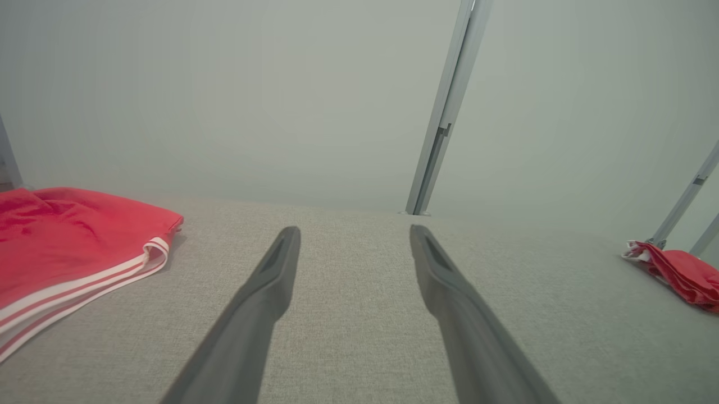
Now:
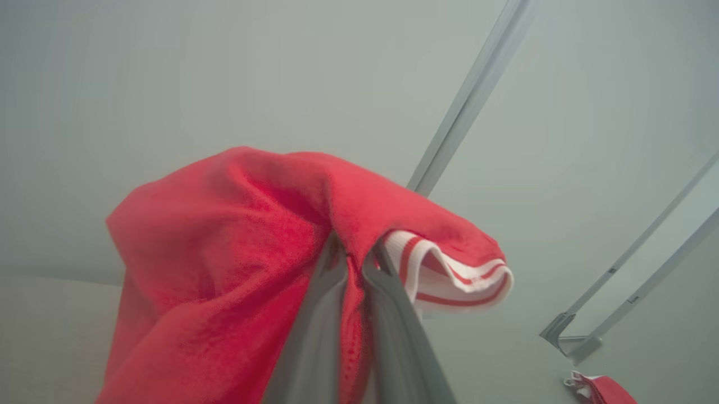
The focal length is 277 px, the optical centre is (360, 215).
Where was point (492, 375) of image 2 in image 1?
[529, 244]
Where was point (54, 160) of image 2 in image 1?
[164, 138]
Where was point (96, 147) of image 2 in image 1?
[189, 123]
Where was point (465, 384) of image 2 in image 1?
[497, 244]
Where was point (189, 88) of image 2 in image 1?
[242, 64]
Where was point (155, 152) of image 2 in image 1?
[227, 120]
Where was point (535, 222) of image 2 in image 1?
[582, 134]
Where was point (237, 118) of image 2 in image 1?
[279, 80]
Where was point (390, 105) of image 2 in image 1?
[399, 41]
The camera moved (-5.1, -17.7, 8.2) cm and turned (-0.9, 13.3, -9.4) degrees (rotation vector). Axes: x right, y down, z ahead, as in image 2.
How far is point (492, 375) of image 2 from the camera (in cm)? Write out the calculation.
Same point in image 1: (529, 244)
Lens distortion: small
Corrected for the turn = (529, 244) rotated by (0.9, -13.3, 9.4) degrees = (445, 256)
Disparity in y = 256 - 375 = -119 px
Pixels from centre = 256 - 215 = 41 px
Depth = (focal length * move down - pixels from centre * move ahead) / disparity = (277 * (-17.7) - 41 * 8.2) / (-119) = (-4902.9 - 336.2) / (-119) = -5239.1 / (-119) = 44.0 cm
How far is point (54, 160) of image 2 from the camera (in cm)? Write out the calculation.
Same point in image 1: (164, 138)
Lens distortion: too large to triangulate
Estimated depth: about 41.5 cm
